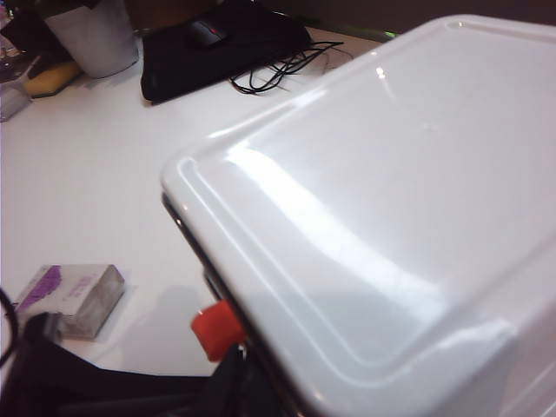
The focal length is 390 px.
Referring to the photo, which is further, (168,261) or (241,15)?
(241,15)

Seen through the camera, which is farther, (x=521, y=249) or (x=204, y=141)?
(x=204, y=141)

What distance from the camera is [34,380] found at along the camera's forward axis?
147 millimetres

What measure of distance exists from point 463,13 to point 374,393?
1.635 ft

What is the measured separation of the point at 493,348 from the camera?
7.7 cm

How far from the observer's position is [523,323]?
8.0 centimetres

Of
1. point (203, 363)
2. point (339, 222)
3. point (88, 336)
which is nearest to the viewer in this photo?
point (339, 222)

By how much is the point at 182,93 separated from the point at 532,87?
0.568 m

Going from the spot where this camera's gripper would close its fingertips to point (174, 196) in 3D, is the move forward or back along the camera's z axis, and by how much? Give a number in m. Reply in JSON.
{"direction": "forward", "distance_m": 0.045}

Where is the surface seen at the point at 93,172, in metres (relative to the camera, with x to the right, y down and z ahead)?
(-0.244, -0.045, 0.510)

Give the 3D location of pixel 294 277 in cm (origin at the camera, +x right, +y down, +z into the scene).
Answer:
(0.3, 1.7, 9.8)

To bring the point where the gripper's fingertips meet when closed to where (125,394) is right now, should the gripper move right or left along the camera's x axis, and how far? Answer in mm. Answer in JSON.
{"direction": "left", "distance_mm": 51}

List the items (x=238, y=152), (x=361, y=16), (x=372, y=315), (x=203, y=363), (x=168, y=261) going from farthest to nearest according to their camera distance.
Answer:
1. (x=361, y=16)
2. (x=168, y=261)
3. (x=203, y=363)
4. (x=238, y=152)
5. (x=372, y=315)

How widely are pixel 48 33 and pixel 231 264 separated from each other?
959 mm

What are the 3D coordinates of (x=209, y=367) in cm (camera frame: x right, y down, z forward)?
(-4.8, 10.6, 26.2)

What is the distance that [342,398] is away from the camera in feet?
0.242

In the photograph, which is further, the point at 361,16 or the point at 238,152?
the point at 361,16

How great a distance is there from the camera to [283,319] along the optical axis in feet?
0.292

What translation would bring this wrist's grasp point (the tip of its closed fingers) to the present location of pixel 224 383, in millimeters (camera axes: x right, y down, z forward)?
(-3, 0, -13)

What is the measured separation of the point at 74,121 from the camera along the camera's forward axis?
2.181 feet

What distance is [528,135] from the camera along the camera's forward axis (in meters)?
0.121

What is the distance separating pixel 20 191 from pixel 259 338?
0.550 m

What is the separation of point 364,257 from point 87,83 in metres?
0.861

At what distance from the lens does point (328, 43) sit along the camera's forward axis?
632mm

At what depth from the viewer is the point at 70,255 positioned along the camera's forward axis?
1.279 feet

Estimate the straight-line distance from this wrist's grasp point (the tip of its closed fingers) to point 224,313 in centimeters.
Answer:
3.3

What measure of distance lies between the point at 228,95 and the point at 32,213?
0.979 feet
